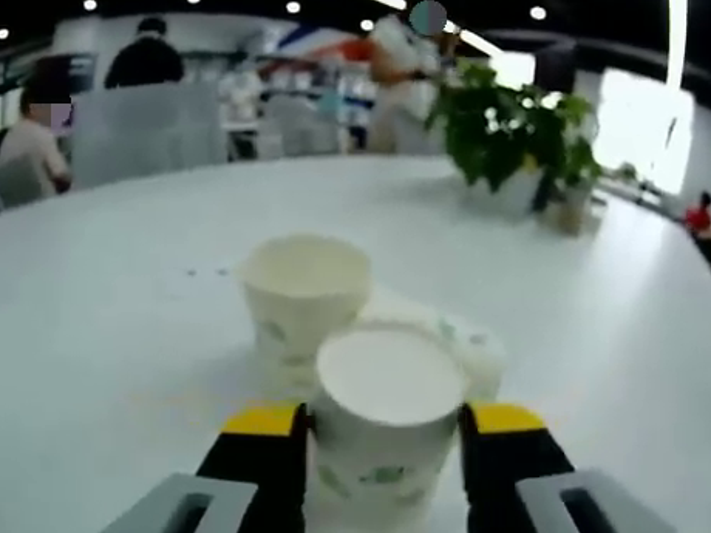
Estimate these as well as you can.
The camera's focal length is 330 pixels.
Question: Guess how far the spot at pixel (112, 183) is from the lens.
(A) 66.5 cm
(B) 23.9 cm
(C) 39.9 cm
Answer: A

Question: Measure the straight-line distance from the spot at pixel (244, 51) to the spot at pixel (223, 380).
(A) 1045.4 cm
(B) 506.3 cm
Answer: B

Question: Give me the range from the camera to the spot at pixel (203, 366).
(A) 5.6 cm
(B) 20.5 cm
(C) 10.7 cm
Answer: B

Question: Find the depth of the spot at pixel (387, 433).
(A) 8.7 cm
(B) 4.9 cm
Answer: A

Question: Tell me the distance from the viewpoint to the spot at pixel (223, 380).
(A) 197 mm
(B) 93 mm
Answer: A

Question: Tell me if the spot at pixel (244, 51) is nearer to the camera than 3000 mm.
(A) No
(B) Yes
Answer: A

